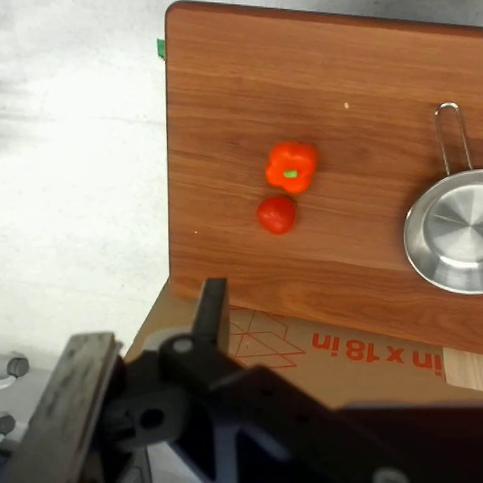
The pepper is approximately 0.05 m in width.
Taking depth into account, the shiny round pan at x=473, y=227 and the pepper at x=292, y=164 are 0.20 m apart.
